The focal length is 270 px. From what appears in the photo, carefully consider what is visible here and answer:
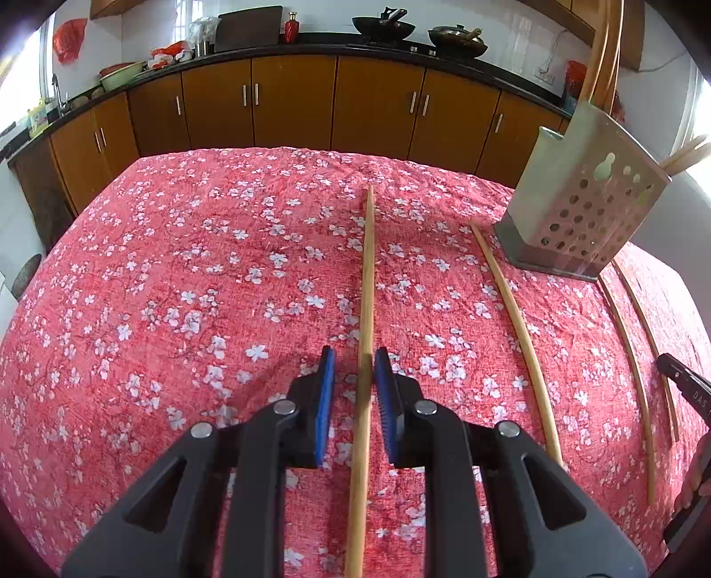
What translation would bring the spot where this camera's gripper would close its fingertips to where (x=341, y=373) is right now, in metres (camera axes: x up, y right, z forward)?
(-0.005, -0.006, -0.004)

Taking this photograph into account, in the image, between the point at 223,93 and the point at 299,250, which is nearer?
the point at 299,250

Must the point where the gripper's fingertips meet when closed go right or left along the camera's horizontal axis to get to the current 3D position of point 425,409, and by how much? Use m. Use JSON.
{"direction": "right", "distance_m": 0.021}

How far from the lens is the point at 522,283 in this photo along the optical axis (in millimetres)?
182

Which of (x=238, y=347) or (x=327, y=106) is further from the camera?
(x=327, y=106)

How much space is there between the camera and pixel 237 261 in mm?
166

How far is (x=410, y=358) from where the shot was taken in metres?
0.136

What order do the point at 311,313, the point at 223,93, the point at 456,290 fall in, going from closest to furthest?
the point at 311,313, the point at 456,290, the point at 223,93

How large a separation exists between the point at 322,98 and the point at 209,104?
0.552m

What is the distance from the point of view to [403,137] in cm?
113.2

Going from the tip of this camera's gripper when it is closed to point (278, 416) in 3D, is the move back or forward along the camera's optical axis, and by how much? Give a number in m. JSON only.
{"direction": "back", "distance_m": 0.060}

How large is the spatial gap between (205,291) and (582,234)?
27.7 cm

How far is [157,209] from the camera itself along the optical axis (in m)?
0.193

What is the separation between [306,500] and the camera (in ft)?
0.285

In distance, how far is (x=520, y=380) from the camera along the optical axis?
131 mm

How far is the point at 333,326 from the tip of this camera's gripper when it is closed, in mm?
23

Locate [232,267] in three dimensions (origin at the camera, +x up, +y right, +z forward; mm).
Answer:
(14, -77, 160)

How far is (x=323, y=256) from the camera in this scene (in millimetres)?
175

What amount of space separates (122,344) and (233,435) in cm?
11.1

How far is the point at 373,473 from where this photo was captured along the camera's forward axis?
0.097 meters

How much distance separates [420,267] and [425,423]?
12.3 cm

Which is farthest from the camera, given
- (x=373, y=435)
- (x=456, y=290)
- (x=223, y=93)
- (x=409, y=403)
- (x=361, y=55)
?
(x=223, y=93)

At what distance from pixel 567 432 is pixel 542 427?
0.89 inches

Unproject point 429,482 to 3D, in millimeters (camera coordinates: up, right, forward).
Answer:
(-47, 18, 53)

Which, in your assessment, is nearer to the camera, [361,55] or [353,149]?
[361,55]

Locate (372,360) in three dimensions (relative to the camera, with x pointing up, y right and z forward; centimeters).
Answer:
(-3.4, 0.9, 13.1)
